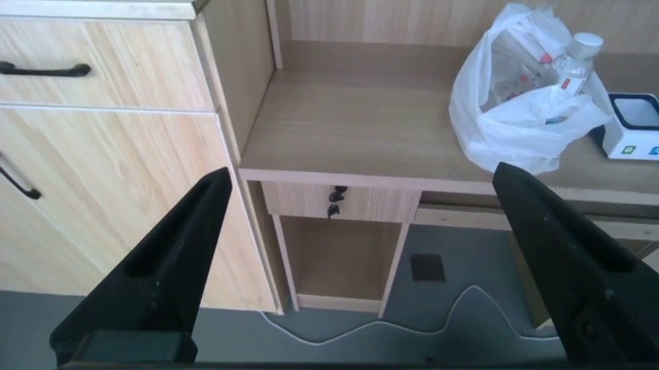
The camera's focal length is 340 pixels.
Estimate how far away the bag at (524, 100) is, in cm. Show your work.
Physical size ≈ 20.6 cm
Edges: (476, 47), (566, 145)
Size in the image = sqrt((566 - 476)^2 + (145 - 47)^2) = 133 px
Distance = focal length * physical size / size in the image = 340 * 20.6 / 133 = 52.7 cm
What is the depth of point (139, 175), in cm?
55.9
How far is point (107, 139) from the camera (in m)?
0.503
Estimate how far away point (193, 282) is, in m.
0.095
